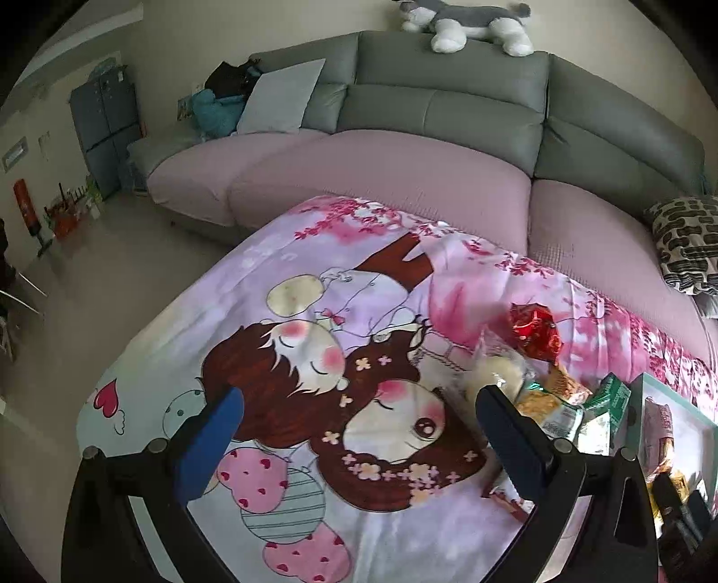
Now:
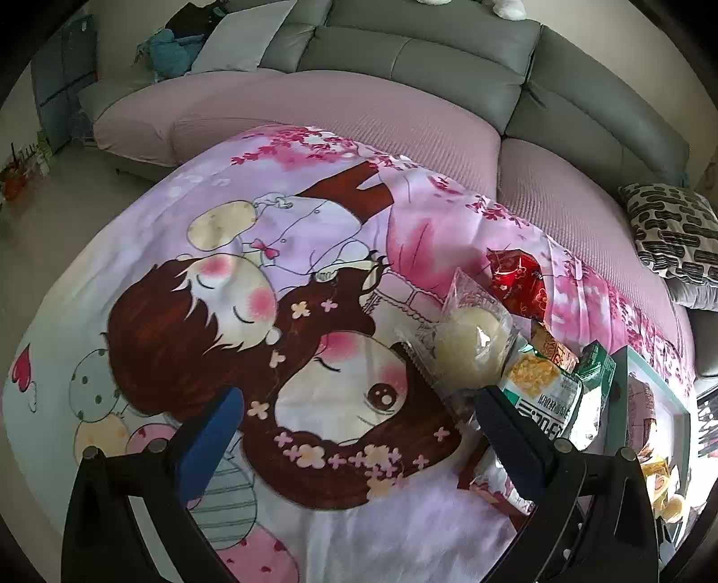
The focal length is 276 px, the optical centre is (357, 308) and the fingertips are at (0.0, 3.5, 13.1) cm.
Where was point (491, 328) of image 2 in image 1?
[506, 372]
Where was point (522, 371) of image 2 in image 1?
[528, 404]
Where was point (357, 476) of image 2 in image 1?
[404, 487]
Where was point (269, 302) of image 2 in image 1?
[339, 358]
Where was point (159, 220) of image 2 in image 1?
[238, 288]
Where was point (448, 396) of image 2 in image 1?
[474, 427]
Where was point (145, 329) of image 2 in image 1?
[236, 376]
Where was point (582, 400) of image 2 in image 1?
[587, 424]
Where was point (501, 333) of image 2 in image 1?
[514, 376]
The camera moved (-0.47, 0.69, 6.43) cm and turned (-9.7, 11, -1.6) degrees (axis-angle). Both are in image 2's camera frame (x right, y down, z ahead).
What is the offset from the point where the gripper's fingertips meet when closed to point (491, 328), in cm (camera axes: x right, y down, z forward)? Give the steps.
In image 1: (506, 372)
Lens distortion: too large to triangulate
Depth by eye ≈ 16.0 cm
Right of the camera ≈ 8.5 cm
Down from the camera ≈ 1.2 cm
Offset = (right, down, depth) - fingertips = (8.5, 1.2, 16.0) - (0.0, 3.5, 13.1) = (8.5, -2.3, 2.9) cm
Between the fingers? no
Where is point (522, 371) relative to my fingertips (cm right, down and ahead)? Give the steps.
In image 1: (528, 404)
Lens distortion: too large to triangulate
Depth by eye ≈ 14.1 cm
Right of the camera ≈ 9.8 cm
Down from the camera ≈ 3.8 cm
Offset = (right, down, depth) - fingertips = (9.8, 3.8, 14.1) - (0.0, 3.5, 13.1) = (9.8, 0.3, 1.0) cm
Between the fingers? no
